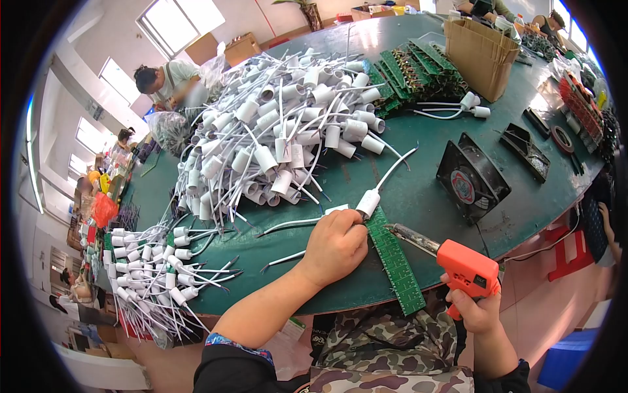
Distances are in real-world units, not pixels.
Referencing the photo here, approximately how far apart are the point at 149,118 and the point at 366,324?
1.069 meters

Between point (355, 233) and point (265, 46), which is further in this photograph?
point (265, 46)

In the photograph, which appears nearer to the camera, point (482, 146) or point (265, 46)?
point (482, 146)

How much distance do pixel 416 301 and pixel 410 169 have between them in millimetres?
246

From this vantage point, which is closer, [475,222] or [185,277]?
[475,222]

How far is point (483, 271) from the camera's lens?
0.152m

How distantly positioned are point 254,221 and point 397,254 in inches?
12.12

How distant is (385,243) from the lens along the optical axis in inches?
12.50

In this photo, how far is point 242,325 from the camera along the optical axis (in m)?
0.259

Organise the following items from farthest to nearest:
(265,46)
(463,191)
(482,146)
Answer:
(265,46) → (482,146) → (463,191)

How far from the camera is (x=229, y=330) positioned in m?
0.254

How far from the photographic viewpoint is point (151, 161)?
0.790m

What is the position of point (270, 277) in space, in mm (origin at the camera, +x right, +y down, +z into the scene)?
(-105, 158, 368)

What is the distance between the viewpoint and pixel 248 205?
45.0cm

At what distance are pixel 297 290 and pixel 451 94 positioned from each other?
1.832 feet

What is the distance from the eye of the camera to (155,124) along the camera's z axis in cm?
57.0

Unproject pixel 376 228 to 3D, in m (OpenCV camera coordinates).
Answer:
(0.092, 0.052, 0.332)

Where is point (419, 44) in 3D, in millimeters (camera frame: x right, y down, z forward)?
(263, -418, 378)

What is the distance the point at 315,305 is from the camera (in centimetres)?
32.1

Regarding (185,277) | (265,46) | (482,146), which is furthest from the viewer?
(265,46)

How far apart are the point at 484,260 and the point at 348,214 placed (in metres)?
0.202

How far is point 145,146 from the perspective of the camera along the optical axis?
84.9 centimetres

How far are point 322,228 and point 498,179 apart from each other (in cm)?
28.4
